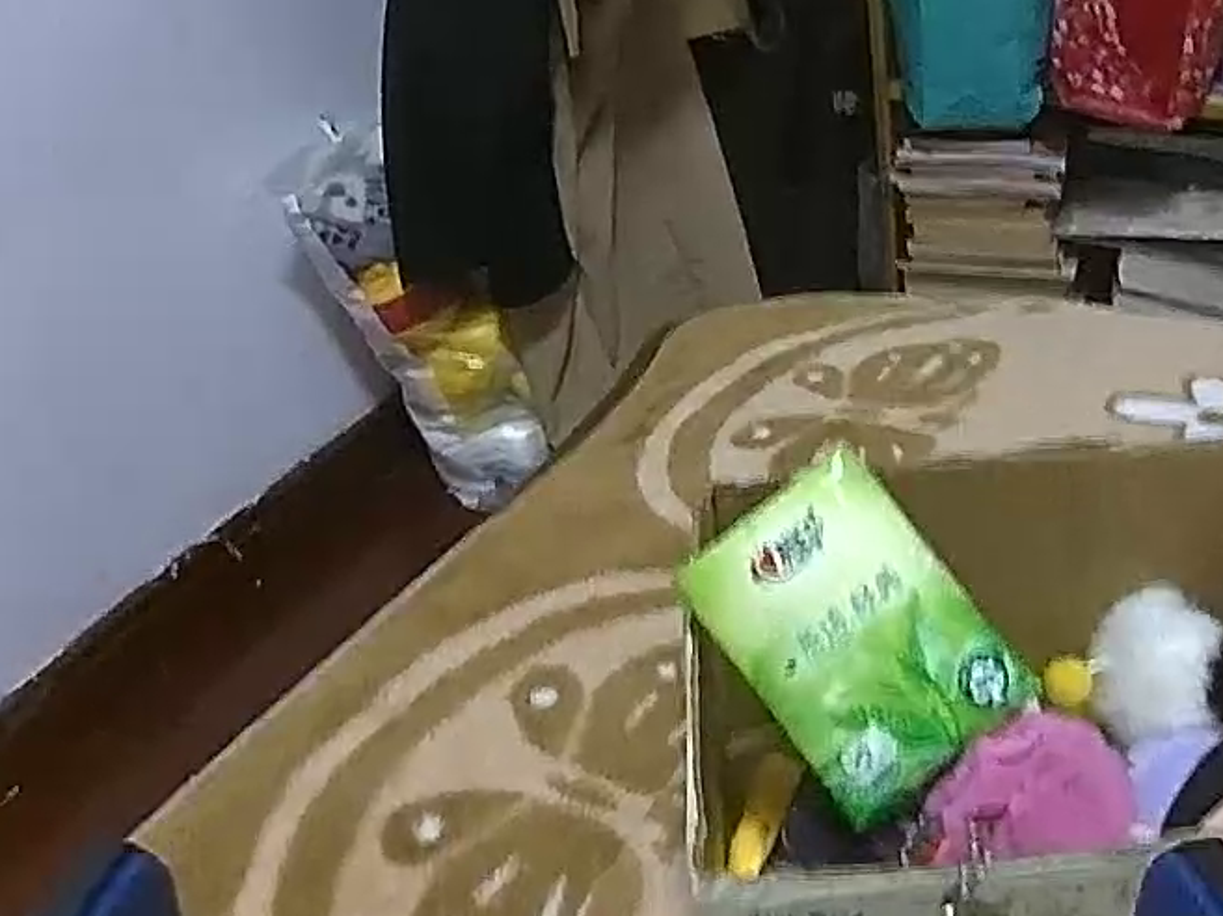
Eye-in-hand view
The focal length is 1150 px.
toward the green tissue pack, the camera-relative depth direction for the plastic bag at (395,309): closer
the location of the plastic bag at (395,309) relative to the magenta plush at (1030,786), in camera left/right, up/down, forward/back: 37 cm left, 29 cm up and 100 cm forward
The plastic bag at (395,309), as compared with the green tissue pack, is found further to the left in the image.
